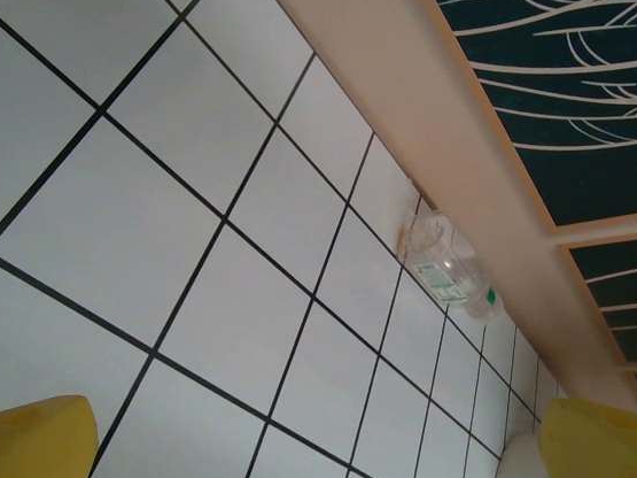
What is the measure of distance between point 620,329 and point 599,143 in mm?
351

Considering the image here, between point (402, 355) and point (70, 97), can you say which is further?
point (402, 355)

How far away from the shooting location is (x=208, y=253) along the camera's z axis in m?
0.29

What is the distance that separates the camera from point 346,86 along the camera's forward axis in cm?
44.0

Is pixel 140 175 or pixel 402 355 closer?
pixel 140 175

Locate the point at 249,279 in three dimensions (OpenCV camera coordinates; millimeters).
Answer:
(-48, 29, 316)

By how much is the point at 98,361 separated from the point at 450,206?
1.357 ft

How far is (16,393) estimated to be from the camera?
0.20 meters

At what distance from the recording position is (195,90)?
1.015ft

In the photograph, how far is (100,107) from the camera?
0.26m

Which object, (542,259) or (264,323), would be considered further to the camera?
(542,259)

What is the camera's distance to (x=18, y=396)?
0.20 metres

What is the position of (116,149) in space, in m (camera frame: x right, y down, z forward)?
(-0.117, -0.051, 0.261)

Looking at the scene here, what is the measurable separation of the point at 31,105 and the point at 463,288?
39.8 cm

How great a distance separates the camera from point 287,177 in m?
0.36

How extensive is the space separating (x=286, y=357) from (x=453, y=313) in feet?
0.91

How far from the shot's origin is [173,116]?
293 mm

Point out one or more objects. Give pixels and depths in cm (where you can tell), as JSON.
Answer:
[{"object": "wooden rail", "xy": [530, 191], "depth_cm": 48.0}, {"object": "clear bottle", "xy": [445, 274]}]
